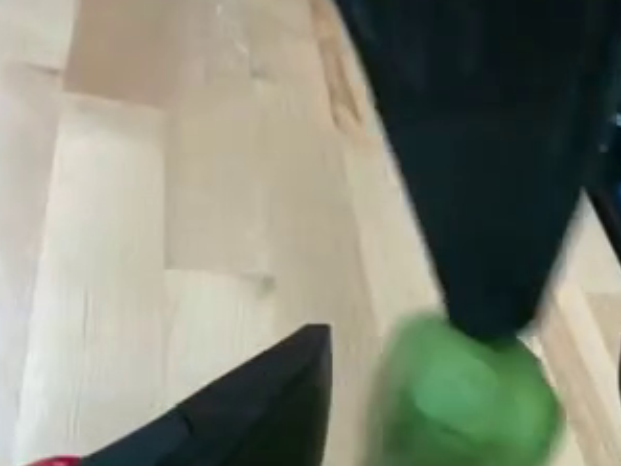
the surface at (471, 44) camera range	0.08 m
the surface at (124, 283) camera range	0.29 m
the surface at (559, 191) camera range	0.09 m
